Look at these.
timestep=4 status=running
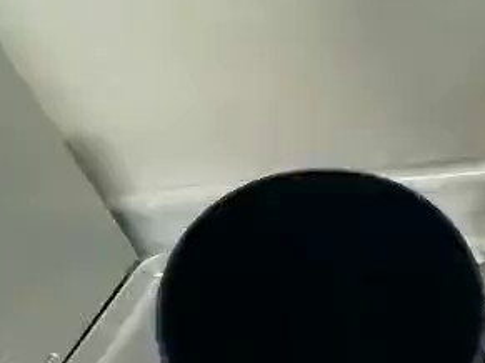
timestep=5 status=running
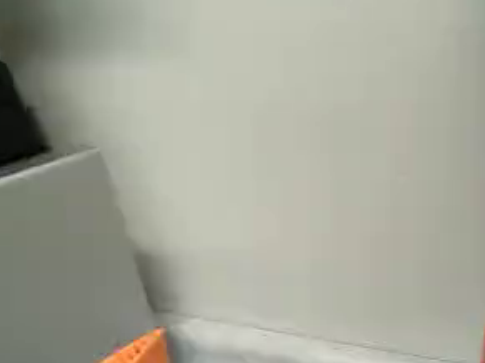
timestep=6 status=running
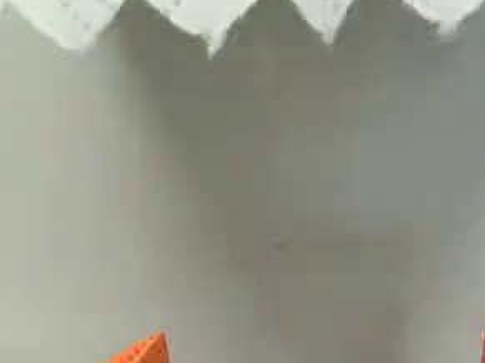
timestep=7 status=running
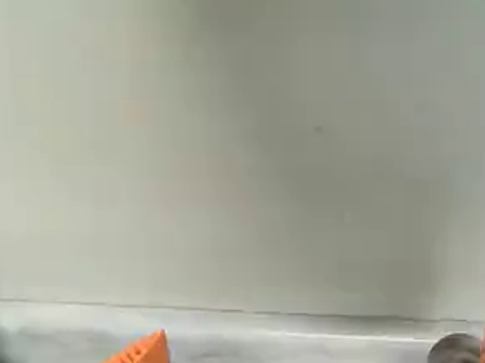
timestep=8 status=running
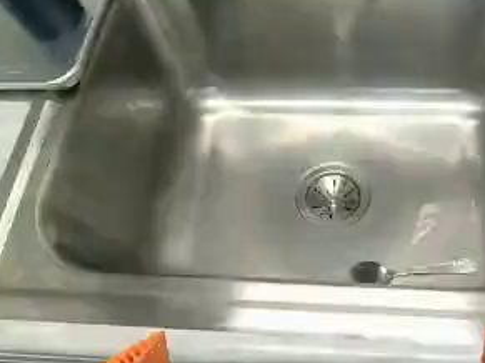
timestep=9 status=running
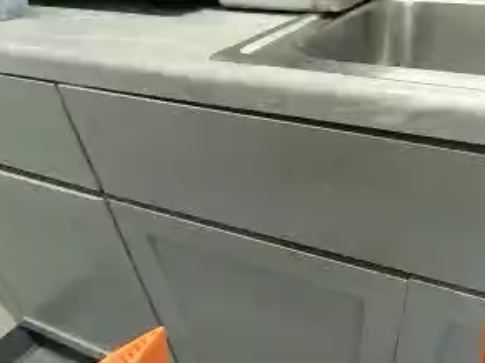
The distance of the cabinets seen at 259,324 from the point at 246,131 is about 32.7 cm.
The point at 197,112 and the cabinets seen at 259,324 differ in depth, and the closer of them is the point at 197,112.
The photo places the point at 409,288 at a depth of 42.2 cm.
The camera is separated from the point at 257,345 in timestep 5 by 42.9 cm.
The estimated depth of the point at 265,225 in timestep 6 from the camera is 30.9 cm.
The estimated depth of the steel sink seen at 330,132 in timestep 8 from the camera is 65.1 cm.
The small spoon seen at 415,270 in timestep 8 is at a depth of 50.8 cm.
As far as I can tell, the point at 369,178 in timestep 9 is 38.0 cm from the camera.
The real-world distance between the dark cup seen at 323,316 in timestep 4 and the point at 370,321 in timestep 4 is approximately 1.9 cm.
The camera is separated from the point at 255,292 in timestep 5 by 43.4 cm.
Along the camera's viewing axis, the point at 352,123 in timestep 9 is 35.8 cm out.
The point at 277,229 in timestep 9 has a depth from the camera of 48.9 cm.
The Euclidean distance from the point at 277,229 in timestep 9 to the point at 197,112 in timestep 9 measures 15.9 cm.
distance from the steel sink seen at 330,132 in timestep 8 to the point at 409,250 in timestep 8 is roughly 23.2 cm
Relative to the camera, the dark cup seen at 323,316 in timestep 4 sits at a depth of 15.4 cm.
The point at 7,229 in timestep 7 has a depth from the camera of 42.5 cm.
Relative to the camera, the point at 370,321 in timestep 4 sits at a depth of 14.6 cm.
